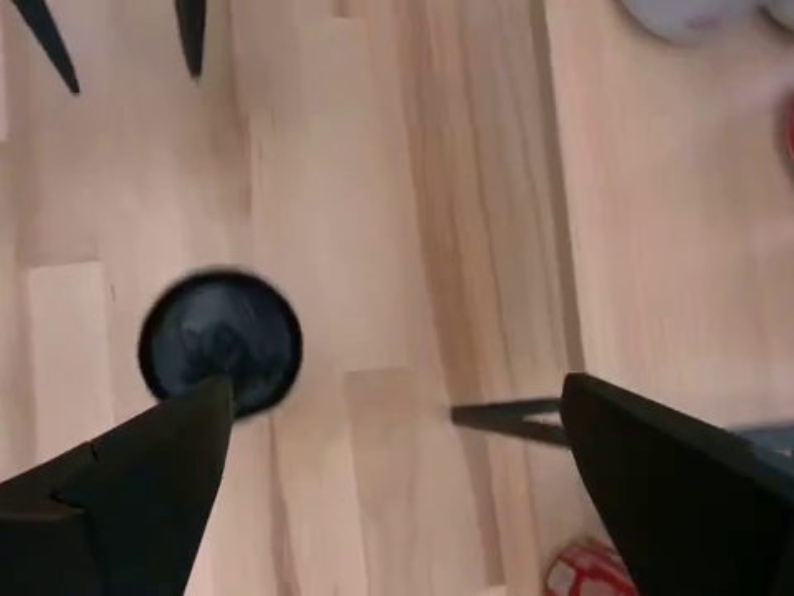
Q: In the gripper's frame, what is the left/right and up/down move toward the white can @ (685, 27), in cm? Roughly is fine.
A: Right 13 cm and up 9 cm.
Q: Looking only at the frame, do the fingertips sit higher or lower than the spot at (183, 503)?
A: Higher.
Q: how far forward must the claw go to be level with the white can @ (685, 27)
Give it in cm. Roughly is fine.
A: 16 cm.
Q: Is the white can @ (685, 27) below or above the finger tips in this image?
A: Above.
